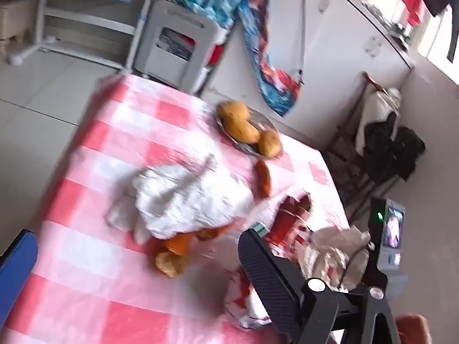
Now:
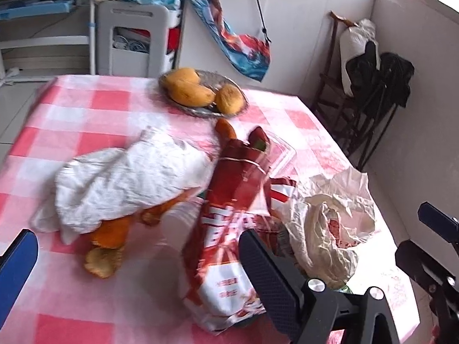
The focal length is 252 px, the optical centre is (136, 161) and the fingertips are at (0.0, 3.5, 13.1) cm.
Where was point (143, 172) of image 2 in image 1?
[211, 198]
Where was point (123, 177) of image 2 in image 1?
[197, 199]
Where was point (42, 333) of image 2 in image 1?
[112, 318]
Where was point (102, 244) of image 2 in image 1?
[174, 250]
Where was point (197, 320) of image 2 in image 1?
[234, 318]
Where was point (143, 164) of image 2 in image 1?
[211, 192]
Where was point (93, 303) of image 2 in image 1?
[157, 296]
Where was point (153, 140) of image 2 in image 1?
[218, 170]
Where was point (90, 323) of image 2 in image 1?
[153, 312]
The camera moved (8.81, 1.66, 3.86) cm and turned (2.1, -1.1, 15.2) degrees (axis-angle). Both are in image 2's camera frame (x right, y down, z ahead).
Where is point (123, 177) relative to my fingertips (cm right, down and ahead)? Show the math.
Same point in image 1: (197, 199)
Lens distortion: small
Without the rotation = (197, 199) rotated by (-2.1, 1.1, -15.2) degrees = (212, 190)
Disparity in x = 212 − 123 = 89 px
Pixels from centre = 212 − 136 = 76 px
Depth = (focal length × move right − pixels from centre × move ahead) / disparity = (252 × 8.81 − 76 × 3.86) / 89 = (2220.12 − 293.36) / 89 = 1926.76 / 89 = 21.6 cm
Right of the camera = (x − centre x) × depth / focal length = (123 − 136) × 21.6 / 252 = -1.1 cm
Down from the camera = (y − centre y) × depth / focal length = (177 − 161) × 21.6 / 252 = 1.4 cm
From the fingertips = (right, down, depth) − fingertips = (-1.1, 1.4, 21.6) − (0.0, 3.5, 13.1) = (-1.1, -2.1, 8.5) cm
Between the fingers? no
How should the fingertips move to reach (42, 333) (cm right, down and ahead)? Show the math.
Same point in image 1: (112, 318)
Lens distortion: too large to triangulate
Depth ≈ 14.0 cm
Right of the camera ≈ -6.8 cm
Down from the camera ≈ 12.4 cm
From the fingertips = (right, down, depth) − fingertips = (-6.8, 12.4, 14.0) − (0.0, 3.5, 13.1) = (-6.8, 8.9, 0.9) cm
Between the fingers? no
